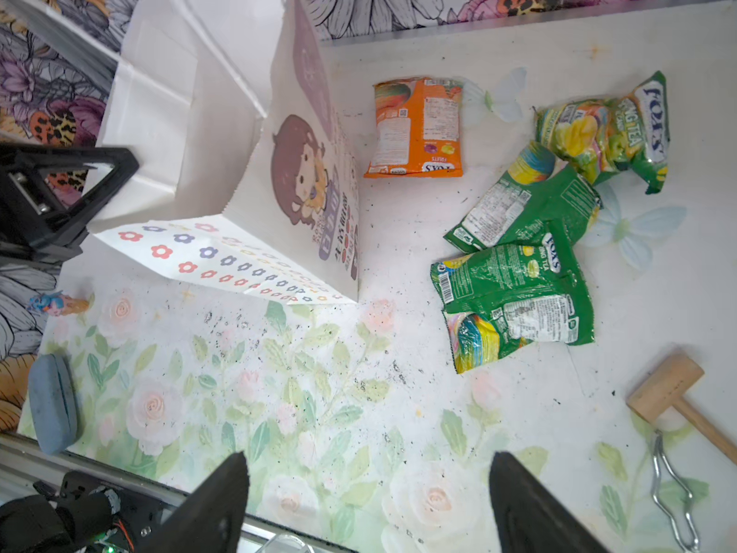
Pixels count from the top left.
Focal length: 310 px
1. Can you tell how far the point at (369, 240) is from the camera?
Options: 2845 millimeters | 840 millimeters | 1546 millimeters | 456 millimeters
456 millimeters
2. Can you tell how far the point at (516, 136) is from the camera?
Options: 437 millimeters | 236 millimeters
437 millimeters
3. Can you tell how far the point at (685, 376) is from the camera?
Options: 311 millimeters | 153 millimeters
311 millimeters
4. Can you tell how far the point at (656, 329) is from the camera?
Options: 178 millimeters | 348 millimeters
348 millimeters
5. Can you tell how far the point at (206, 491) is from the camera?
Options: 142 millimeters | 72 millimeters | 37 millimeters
72 millimeters
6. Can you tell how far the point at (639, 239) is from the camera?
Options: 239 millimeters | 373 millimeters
373 millimeters
